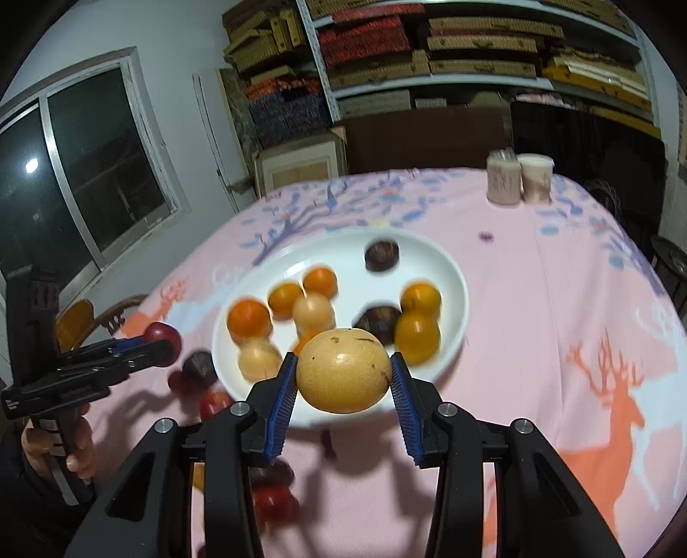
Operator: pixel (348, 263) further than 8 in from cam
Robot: yep
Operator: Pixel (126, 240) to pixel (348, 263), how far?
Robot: 52.1 in
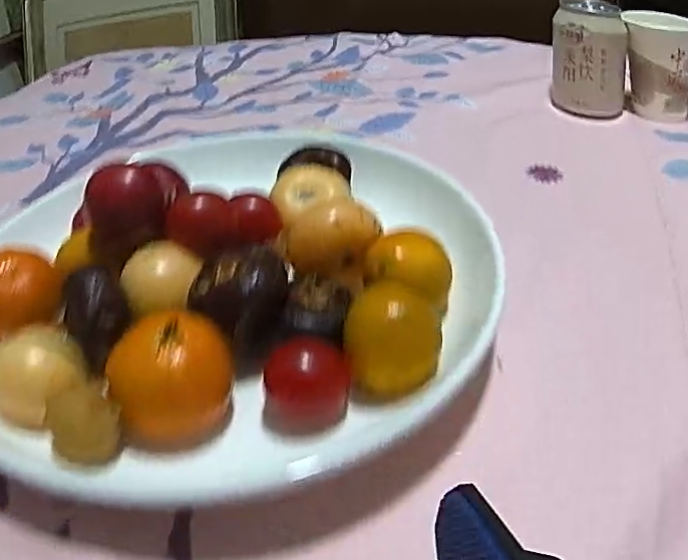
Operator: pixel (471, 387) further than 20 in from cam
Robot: nope
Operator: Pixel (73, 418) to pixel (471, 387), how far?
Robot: 6.0 in
